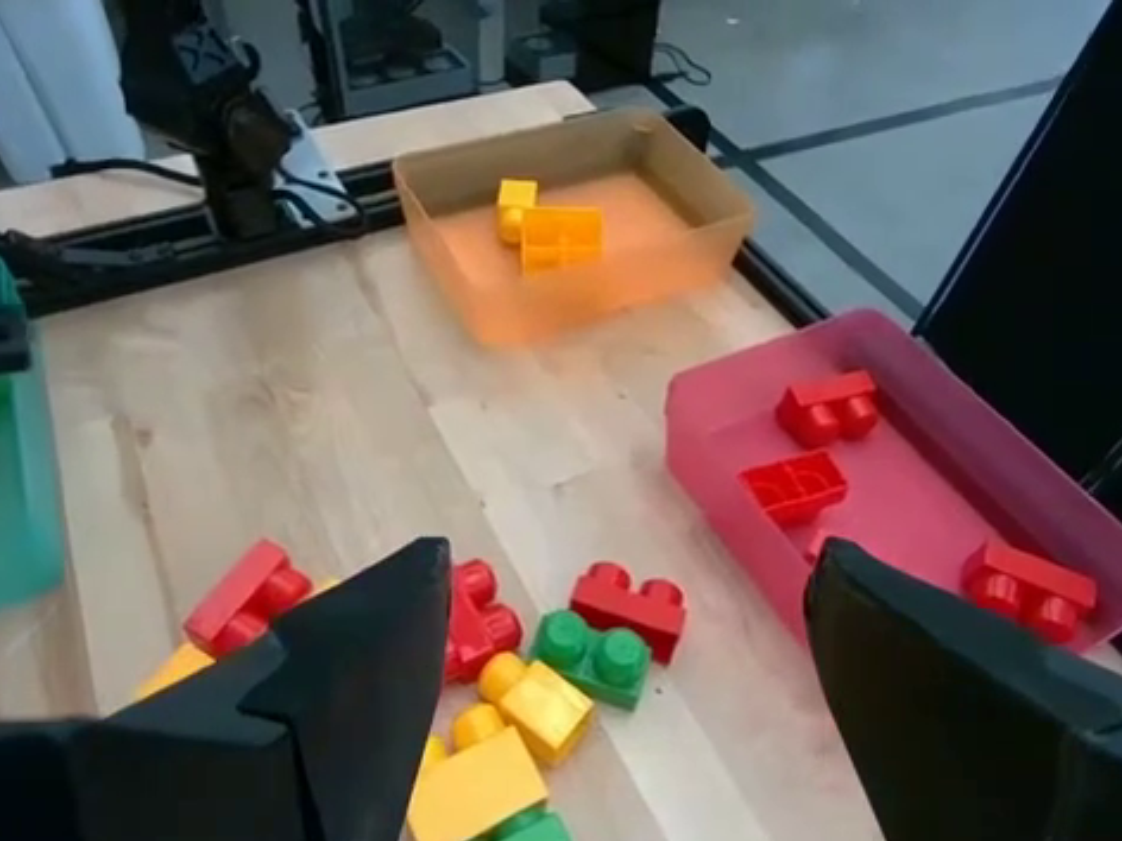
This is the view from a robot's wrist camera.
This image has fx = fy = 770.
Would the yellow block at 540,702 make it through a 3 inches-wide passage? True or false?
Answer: True
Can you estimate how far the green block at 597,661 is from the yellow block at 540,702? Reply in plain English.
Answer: My estimate is 1.5 inches.
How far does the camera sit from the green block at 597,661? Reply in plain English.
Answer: The camera is 16.0 inches from the green block at 597,661.
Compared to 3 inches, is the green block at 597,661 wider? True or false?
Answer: False
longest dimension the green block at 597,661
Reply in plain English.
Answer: Estimated 2.4 inches.
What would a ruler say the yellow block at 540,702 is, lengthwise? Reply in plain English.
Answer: Looks like 2.3 inches.
